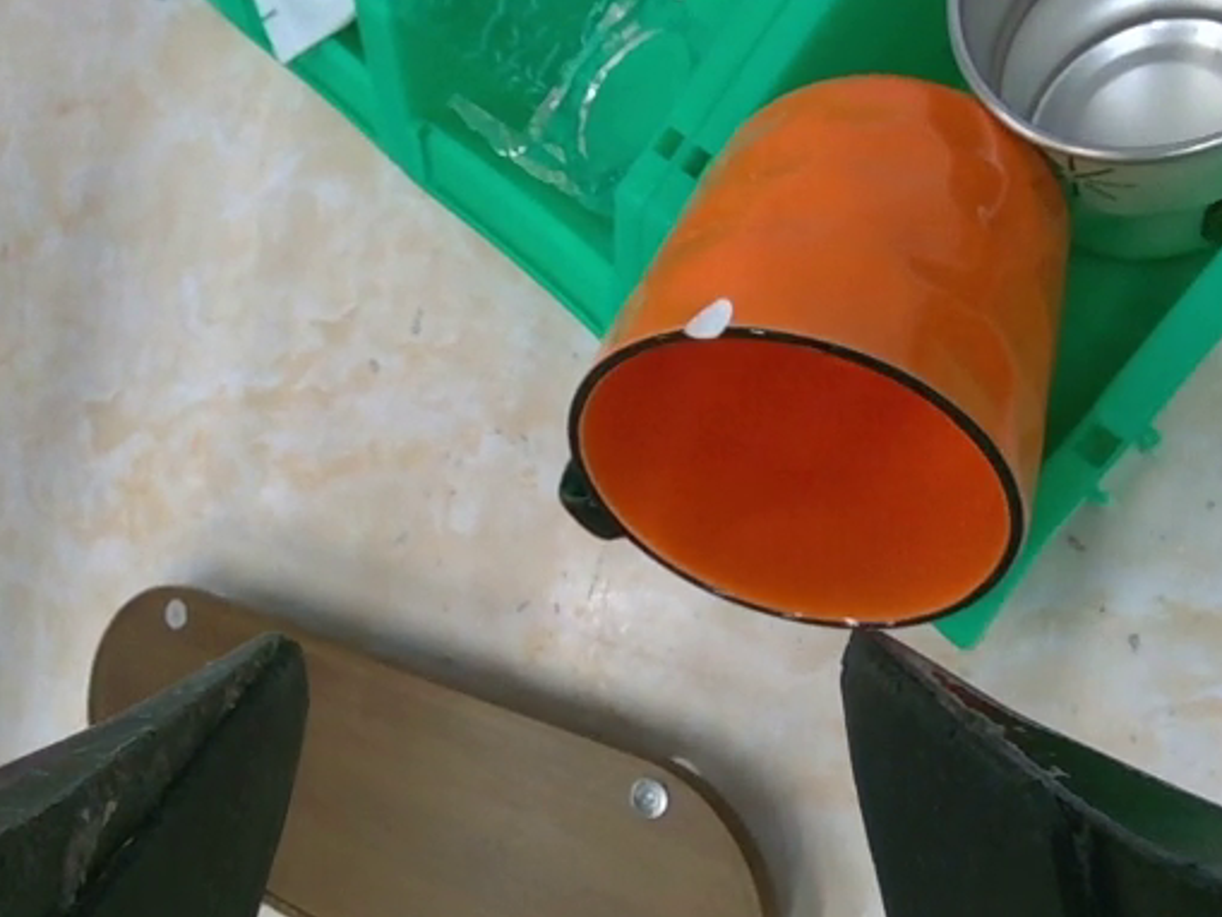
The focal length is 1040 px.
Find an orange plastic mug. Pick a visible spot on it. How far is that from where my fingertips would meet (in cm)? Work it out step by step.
Where the fingertips would meet: at (573, 657), depth: about 14.9 cm
Orange plastic mug: at (807, 404), depth: about 23.8 cm
Forward = object depth - fingertip depth = 23.8 - 14.9 = 8.9 cm
Right of the fingertips: about 5.1 cm
Down from the fingertips: about -4.5 cm
Distance = sqrt(forward^2 + right^2 + down^2) = sqrt(8.9^2 + 5.1^2 + (-4.5)^2) = 11.2 cm
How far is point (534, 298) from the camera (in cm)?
36.6
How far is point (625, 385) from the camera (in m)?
0.20
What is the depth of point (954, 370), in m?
0.17
